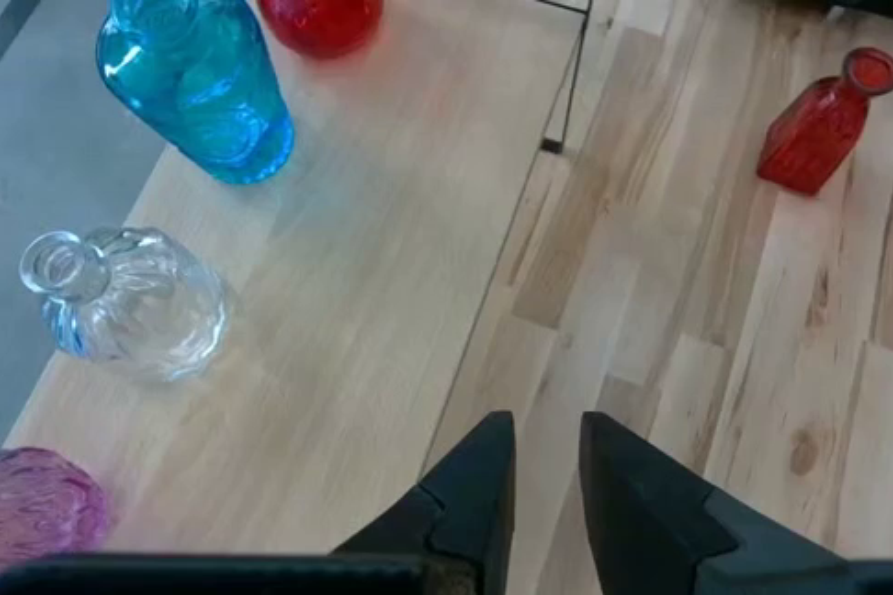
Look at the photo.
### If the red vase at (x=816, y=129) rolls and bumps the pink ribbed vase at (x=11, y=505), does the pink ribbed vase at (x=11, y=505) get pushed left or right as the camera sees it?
left

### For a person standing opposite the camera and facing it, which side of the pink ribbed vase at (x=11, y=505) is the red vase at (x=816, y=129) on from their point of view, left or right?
left

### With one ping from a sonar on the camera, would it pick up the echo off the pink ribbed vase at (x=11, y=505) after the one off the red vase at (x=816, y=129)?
no

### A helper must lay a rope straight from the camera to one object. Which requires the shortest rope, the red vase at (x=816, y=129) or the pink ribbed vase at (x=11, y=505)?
the pink ribbed vase

